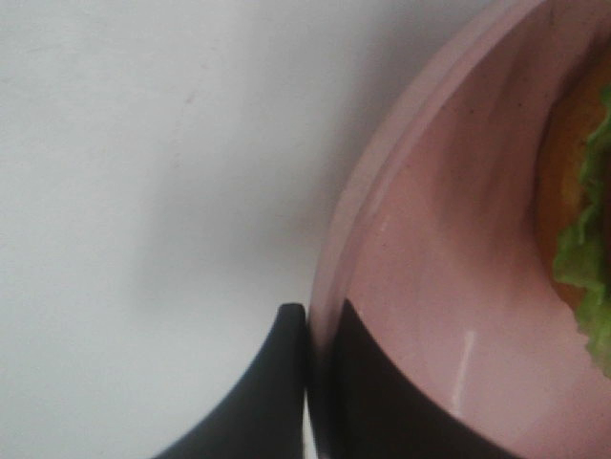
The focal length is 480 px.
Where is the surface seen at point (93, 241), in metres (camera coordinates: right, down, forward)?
(-0.072, 0.010, 0.164)

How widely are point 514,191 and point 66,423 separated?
0.607 ft

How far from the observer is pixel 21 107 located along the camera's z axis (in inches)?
5.67

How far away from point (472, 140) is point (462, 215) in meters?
0.022

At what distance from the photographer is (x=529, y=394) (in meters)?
0.157

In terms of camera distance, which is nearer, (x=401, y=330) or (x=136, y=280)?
(x=401, y=330)

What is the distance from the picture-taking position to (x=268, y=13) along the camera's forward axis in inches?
5.78

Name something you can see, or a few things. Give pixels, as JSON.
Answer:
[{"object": "burger", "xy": [573, 191]}, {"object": "pink plate", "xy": [368, 201]}]

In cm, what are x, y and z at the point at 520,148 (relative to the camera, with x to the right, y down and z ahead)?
(6.2, -1.8, 13.8)

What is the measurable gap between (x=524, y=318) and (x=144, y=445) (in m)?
0.156

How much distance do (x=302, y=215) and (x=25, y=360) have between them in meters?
0.115

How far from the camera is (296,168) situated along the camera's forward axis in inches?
6.52

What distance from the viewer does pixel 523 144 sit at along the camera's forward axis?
138mm

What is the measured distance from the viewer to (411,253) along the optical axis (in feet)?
0.437

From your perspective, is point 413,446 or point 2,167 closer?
point 413,446

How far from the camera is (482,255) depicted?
0.145 metres

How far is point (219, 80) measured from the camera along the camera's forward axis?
0.495 ft

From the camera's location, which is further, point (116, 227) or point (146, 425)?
point (146, 425)
